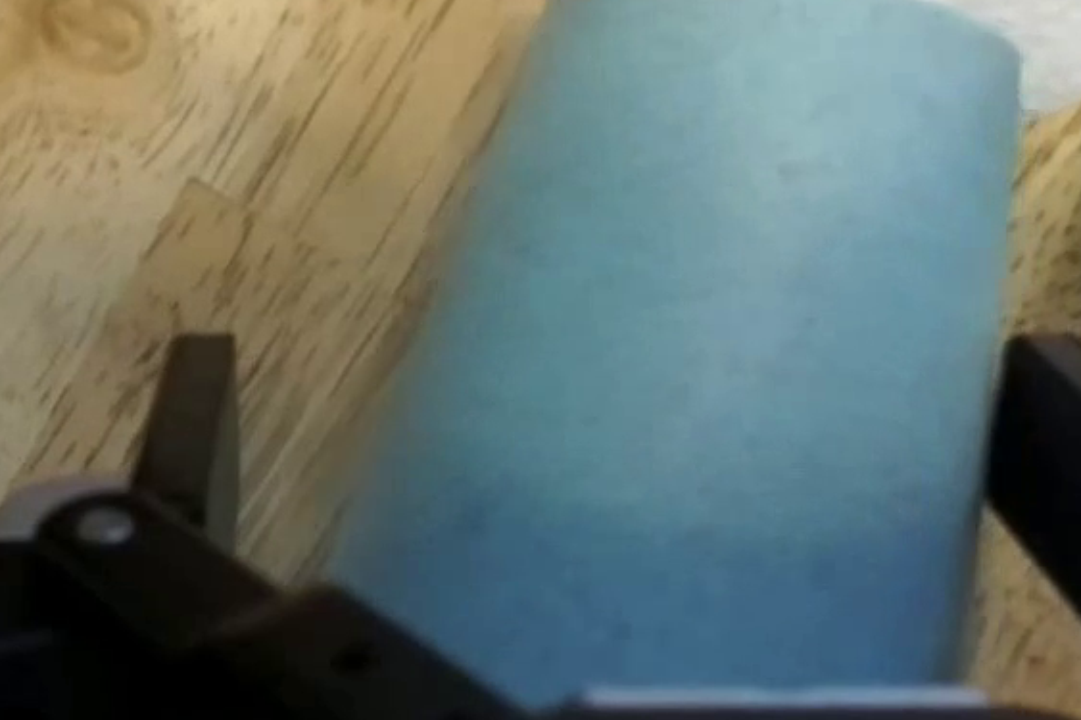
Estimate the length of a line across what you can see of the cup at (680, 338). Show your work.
Physical size ≈ 6.2 cm
Edges: (428, 313), (993, 370)
Size in pixels = sqrt((993 - 428)^2 + (370 - 313)^2) = 568 px
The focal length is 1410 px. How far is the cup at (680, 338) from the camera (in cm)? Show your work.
Depth = focal length * physical size / size in pixels = 1410 * 6.2 / 568 = 15.4 cm
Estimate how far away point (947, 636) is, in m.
0.144
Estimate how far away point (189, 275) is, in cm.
20.2
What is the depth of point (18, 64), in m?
0.198
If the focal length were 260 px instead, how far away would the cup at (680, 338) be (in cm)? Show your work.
Depth = focal length * physical size / size in pixels = 260 * 6.2 / 568 = 2.8 cm
